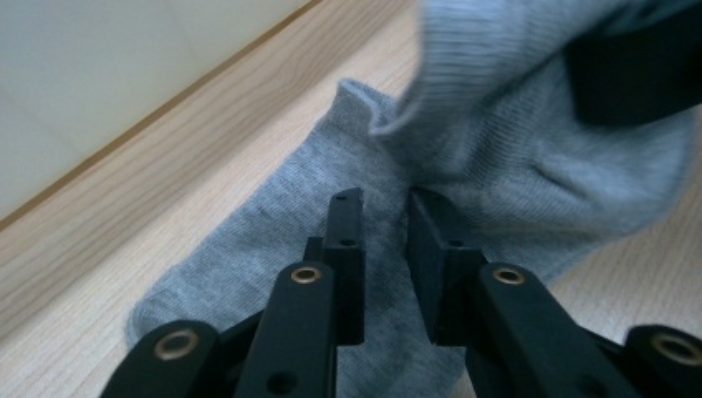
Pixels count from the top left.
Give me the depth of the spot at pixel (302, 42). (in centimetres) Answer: around 16.9 centimetres
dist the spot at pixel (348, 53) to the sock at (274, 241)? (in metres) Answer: around 0.103 metres
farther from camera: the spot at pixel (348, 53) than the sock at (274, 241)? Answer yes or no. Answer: yes
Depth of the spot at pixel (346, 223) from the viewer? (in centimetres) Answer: around 7.8 centimetres
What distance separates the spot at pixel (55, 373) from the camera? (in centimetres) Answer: around 10.3 centimetres
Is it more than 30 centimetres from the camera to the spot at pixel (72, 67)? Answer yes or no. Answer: no
